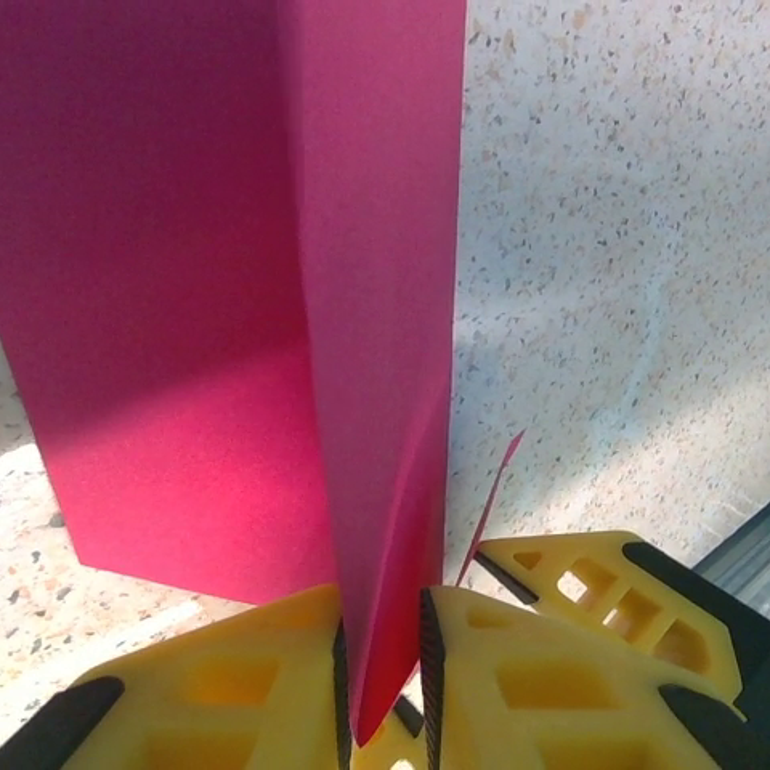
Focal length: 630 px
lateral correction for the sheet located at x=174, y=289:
Left
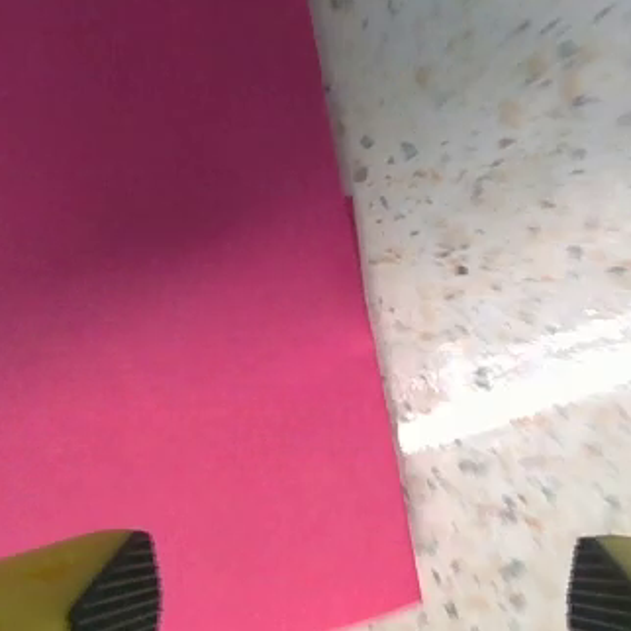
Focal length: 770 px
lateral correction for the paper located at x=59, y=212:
Left
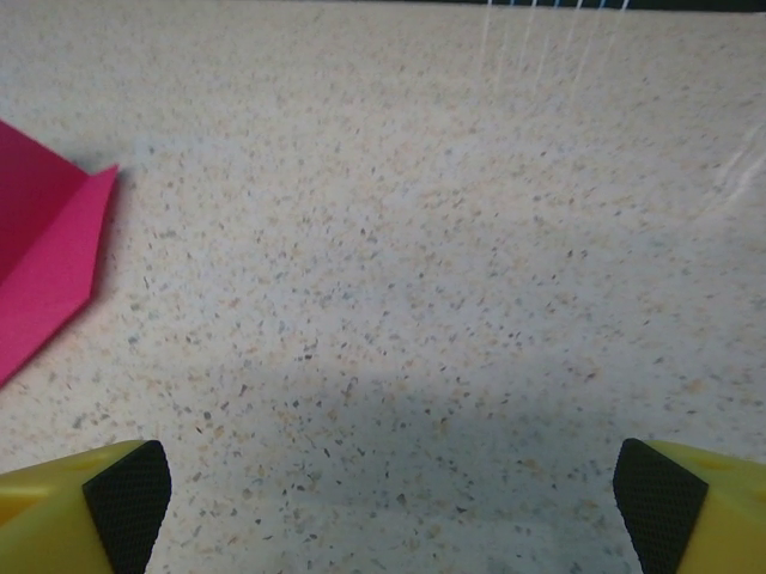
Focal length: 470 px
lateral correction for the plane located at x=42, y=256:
Left
